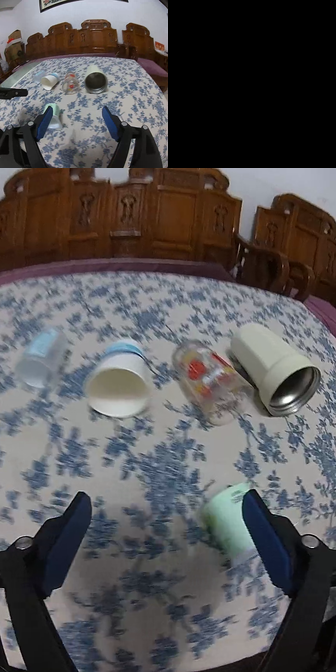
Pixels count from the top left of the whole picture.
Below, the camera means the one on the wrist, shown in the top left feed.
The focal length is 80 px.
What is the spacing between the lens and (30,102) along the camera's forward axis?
292 mm

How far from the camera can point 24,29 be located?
4.196 ft

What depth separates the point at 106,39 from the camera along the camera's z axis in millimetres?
1175

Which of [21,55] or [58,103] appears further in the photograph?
[21,55]

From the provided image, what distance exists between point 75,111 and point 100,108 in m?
0.084

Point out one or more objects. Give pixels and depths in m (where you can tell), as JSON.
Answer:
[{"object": "tumbler", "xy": [96, 82], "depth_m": 0.326}, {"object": "green cup", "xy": [53, 116]}]

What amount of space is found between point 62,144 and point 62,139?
0.016 metres

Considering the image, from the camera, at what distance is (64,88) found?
345 millimetres

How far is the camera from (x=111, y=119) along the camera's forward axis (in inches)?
3.43

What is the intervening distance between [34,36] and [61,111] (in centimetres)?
198.6

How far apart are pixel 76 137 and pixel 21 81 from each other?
57.1 centimetres

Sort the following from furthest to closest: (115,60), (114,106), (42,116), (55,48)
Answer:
(55,48), (115,60), (114,106), (42,116)

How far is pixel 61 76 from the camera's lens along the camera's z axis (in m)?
0.459

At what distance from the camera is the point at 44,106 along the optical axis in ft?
0.888

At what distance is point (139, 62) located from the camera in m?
0.811

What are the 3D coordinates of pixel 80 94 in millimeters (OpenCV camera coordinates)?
(-14, 42, 318)

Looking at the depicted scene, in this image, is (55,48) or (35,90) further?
(55,48)

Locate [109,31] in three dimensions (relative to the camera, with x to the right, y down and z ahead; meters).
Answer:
(0.452, -0.909, 1.108)
